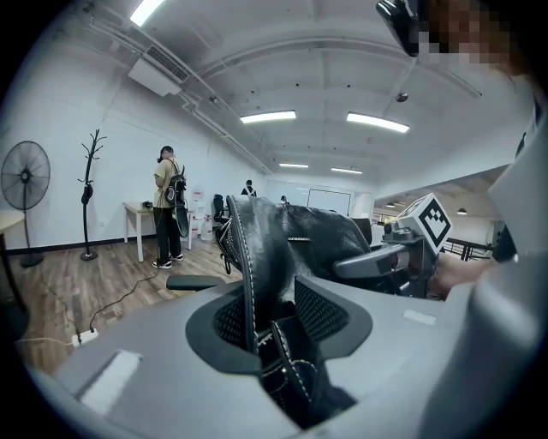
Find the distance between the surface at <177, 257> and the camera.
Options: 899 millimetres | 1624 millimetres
1624 millimetres
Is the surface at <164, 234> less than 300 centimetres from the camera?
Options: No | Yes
Yes
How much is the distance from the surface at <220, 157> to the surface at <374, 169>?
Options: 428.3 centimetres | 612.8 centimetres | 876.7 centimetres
612.8 centimetres
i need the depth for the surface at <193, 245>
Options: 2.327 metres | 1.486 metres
2.327 metres
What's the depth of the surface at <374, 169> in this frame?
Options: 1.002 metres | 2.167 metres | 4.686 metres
4.686 metres
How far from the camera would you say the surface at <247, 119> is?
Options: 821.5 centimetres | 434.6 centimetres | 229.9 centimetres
229.9 centimetres
